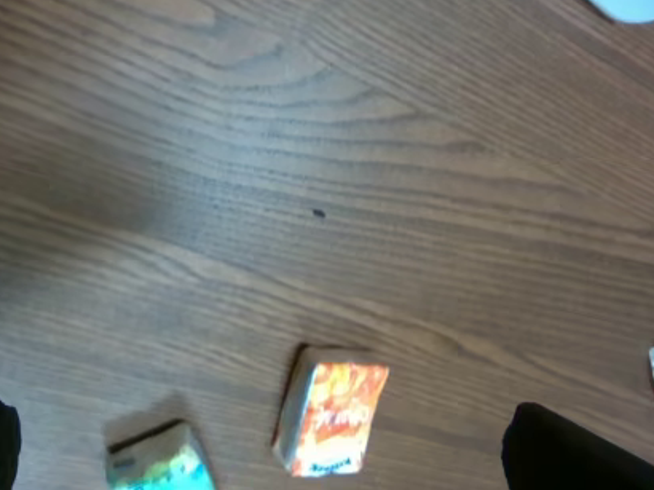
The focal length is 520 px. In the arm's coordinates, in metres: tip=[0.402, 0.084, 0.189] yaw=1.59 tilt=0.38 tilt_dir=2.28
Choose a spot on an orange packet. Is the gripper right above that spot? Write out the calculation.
Orange packet: at (337, 383)
Spot straight below the gripper: (147, 230)
Gap right in the picture ~ 0.104 m
Gap up in the picture ~ -0.092 m
Picture right, in the arm's axes = (cos(yaw), sin(yaw)) = (cos(1.59), sin(1.59)) = (-0.019, 1.000)
Picture up, in the arm's axes = (-sin(yaw), cos(yaw)) = (-1.000, -0.019)
Move = gap right * picture right + gap up * picture up = 0.104 * (-0.019, 1.000) + (-0.092) * (-1.000, -0.019) = (0.090, 0.106) m
Target = tip + move = (0.402, 0.084) + (0.090, 0.106) = (0.492, 0.190) m
Length of the move = sqrt(0.090**2 + 0.106**2) = 0.139 m
Lined up (within 0.02 m)? 0.139 >= 0.02, so no
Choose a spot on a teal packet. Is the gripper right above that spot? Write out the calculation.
Teal packet: at (160, 474)
Spot straight below the gripper: (147, 230)
Gap right in the picture ~ 0.000 m
Gap up in the picture ~ -0.130 m
Picture right, in the arm's axes = (cos(yaw), sin(yaw)) = (cos(1.59), sin(1.59)) = (-0.019, 1.000)
Picture up, in the arm's axes = (-sin(yaw), cos(yaw)) = (-1.000, -0.019)
Move = gap right * picture right + gap up * picture up = 0.000 * (-0.019, 1.000) + (-0.130) * (-1.000, -0.019) = (0.130, 0.002) m
Target = tip + move = (0.402, 0.084) + (0.130, 0.002) = (0.532, 0.086) m
Length of the move = sqrt(0.130**2 + 0.002**2) = 0.130 m
Lined up (within 0.02 m)? 0.130 >= 0.02, so no
